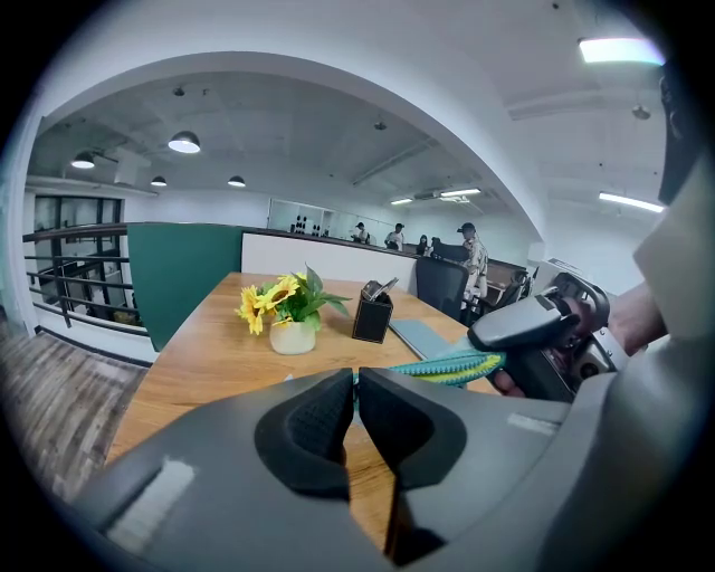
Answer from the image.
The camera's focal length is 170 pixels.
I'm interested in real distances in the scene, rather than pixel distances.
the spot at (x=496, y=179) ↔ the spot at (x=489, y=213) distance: 315 cm
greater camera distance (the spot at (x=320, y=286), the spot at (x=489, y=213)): the spot at (x=489, y=213)
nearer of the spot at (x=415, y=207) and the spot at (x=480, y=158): the spot at (x=480, y=158)
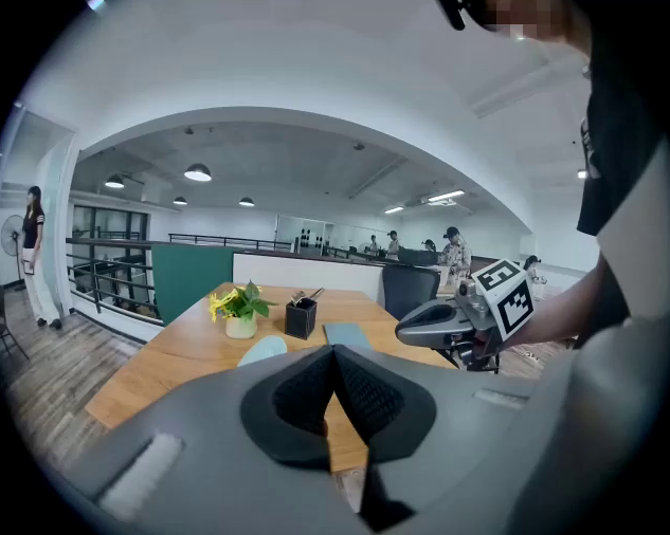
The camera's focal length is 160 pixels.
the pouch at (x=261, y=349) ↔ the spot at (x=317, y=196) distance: 529 cm
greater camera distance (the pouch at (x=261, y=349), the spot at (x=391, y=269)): the spot at (x=391, y=269)
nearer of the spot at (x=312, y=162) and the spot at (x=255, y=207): the spot at (x=312, y=162)
